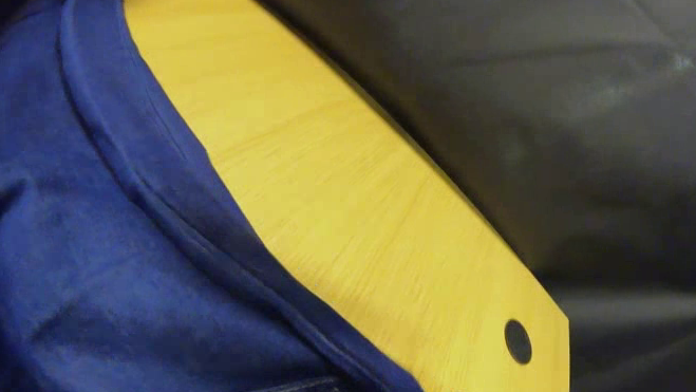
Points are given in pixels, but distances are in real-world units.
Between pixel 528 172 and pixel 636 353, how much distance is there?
1.606ft

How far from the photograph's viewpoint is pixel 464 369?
0.730ft

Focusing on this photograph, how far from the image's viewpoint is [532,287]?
406mm

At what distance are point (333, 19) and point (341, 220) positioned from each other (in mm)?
283

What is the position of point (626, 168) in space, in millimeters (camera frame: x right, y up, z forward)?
(298, 50, 279)

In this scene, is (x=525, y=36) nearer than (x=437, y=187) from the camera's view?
Yes

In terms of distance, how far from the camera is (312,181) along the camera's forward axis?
0.830ft

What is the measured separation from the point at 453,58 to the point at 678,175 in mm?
297

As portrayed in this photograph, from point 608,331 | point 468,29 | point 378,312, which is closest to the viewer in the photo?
point 378,312

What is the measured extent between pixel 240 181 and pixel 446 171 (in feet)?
0.889

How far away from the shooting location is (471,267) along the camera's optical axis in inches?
12.79

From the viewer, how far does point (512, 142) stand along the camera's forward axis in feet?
1.101

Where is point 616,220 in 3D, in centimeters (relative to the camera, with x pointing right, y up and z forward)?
(32.6, -2.1, 32.0)

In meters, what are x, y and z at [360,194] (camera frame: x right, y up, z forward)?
(0.010, 0.001, 0.279)

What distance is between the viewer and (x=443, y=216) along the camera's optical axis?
13.66 inches

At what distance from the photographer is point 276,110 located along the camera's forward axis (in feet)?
0.907

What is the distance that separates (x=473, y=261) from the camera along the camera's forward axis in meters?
0.335

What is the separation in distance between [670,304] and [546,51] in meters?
0.506

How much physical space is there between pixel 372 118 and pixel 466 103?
104mm

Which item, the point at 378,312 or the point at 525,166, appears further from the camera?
the point at 525,166

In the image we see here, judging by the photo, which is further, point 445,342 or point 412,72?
point 412,72

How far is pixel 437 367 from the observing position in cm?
20.7

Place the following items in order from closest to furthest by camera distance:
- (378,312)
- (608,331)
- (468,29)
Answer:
(378,312), (468,29), (608,331)
